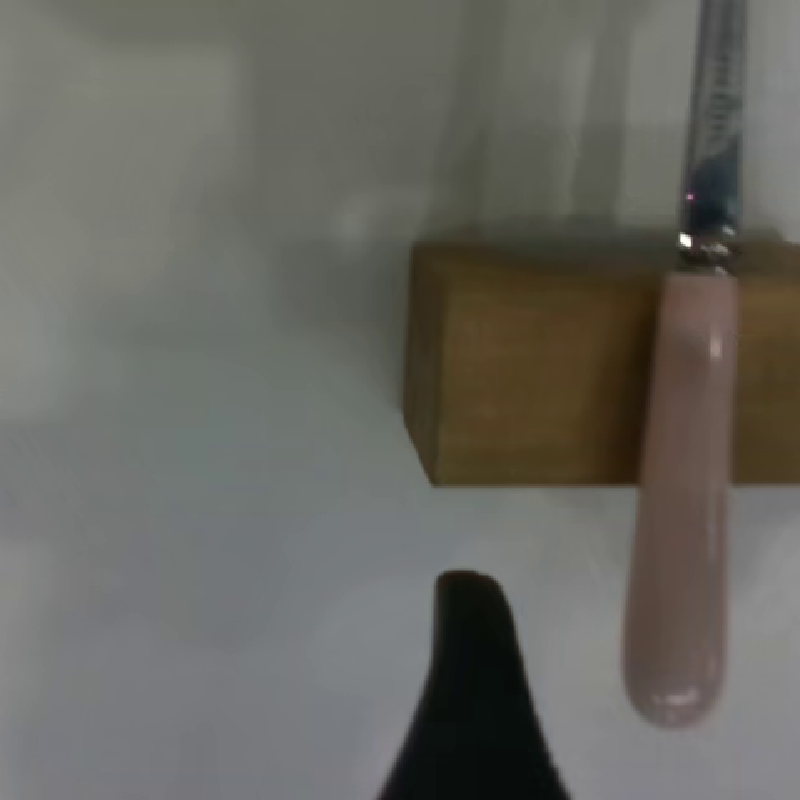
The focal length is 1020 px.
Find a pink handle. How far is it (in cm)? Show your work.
Pixel: (675, 608)
Endpoints: (671, 725), (689, 275)
Size in the image = √((689 - 671)² + (725 - 275)²) = 450 px
Real size ≈ 5.8 cm
Distance = focal length × real size / size in the image = 1020 × 5.8 / 450 = 13.1 cm
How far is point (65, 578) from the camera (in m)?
0.18
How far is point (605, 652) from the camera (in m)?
0.19
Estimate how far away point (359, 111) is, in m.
0.16
